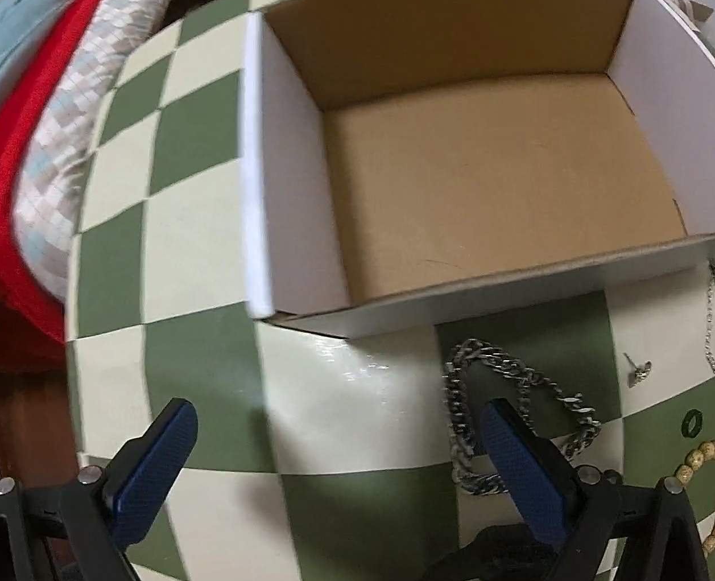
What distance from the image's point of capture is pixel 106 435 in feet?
0.532

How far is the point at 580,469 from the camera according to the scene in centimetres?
6.7

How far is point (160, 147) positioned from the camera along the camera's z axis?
0.194m

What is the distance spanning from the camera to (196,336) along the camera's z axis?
15.9cm

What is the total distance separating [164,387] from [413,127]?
18.0 centimetres

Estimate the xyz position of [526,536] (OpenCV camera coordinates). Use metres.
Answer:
(0.070, 0.098, 0.102)

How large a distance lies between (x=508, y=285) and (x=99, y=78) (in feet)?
1.550

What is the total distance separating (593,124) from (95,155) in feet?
1.149

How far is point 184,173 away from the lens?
0.182 m

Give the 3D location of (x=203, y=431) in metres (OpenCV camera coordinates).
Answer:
(-0.074, 0.068, 0.148)

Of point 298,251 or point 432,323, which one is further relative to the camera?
point 432,323

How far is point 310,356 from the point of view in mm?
144

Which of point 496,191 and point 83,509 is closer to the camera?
point 83,509

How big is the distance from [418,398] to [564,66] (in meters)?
0.185

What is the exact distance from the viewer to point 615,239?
0.122 metres

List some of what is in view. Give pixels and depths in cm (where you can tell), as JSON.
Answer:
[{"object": "heavy chain", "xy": [517, 369]}, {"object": "open cardboard box", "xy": [477, 169], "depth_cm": 14.1}]

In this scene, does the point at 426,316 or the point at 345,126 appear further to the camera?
the point at 345,126

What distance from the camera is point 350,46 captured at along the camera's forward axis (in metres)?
0.124
